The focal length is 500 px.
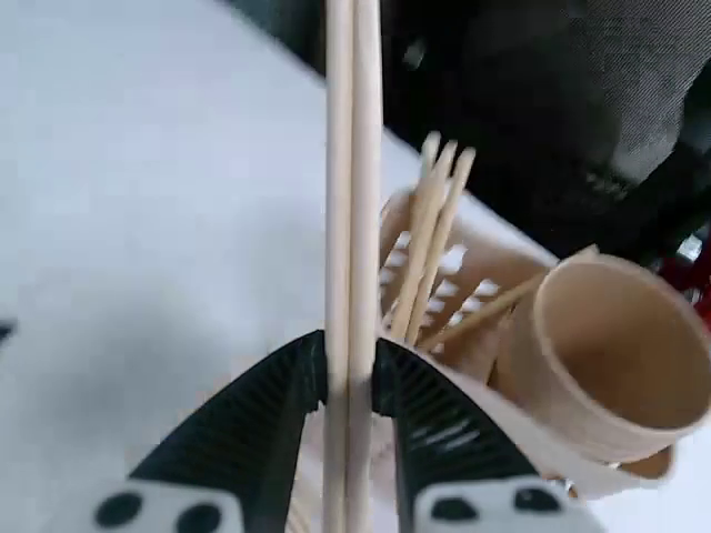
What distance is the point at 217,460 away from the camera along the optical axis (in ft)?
0.28

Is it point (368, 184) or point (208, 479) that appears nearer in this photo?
point (208, 479)

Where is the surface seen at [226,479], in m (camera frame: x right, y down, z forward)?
(-0.023, 0.035, 0.083)

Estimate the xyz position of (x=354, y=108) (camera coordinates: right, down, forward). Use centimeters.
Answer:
(-0.2, -3.8, 11.9)

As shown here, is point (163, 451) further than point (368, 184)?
No

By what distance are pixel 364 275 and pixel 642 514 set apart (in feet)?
1.11

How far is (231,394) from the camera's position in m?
0.11

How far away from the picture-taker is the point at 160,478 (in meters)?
0.08

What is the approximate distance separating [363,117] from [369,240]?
0.097 feet

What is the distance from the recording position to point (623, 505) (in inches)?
13.61

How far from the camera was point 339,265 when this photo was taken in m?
0.13

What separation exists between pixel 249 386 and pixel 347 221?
46 mm

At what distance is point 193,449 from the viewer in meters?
0.09

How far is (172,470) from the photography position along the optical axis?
84 mm

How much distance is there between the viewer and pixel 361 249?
0.12m

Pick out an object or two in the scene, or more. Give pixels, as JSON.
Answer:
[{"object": "basket", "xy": [467, 279]}]
